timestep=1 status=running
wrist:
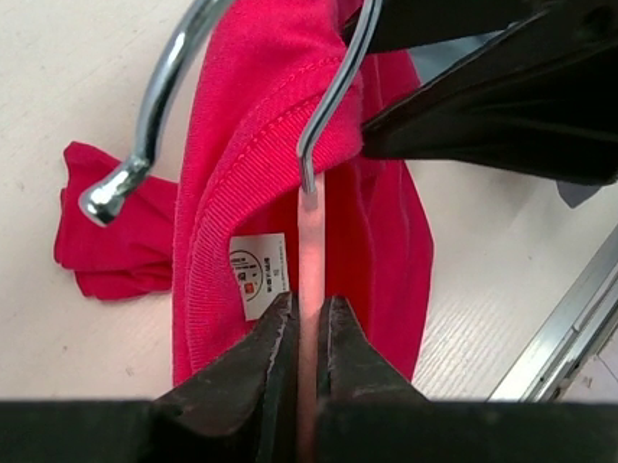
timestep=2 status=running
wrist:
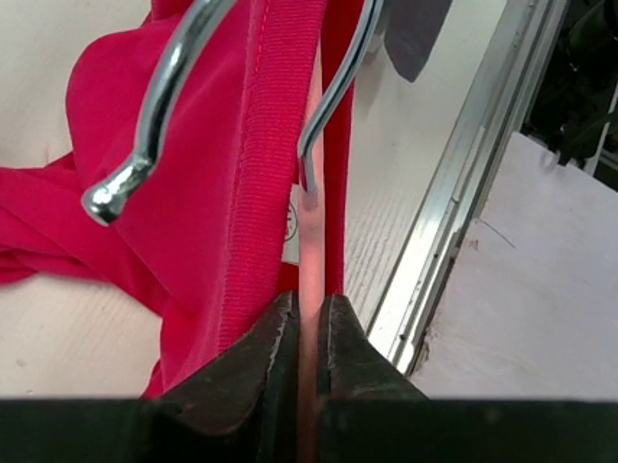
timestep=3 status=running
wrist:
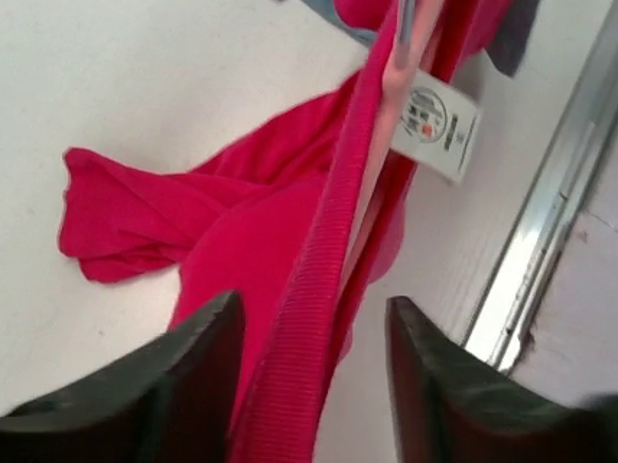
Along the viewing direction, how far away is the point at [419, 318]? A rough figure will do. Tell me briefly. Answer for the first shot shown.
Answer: 397mm.
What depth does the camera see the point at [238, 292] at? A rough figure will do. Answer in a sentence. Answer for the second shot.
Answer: I'd say 134mm.
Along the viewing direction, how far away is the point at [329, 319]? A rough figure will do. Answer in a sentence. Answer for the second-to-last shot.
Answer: The point at [329, 319] sits about 121mm away.
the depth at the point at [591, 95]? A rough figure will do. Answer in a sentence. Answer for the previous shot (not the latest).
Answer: The camera is 501mm from the point at [591, 95].
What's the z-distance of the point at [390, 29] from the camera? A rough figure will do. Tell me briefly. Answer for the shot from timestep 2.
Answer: Maybe 390mm.
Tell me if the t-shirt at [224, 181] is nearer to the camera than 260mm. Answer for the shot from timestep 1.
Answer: yes
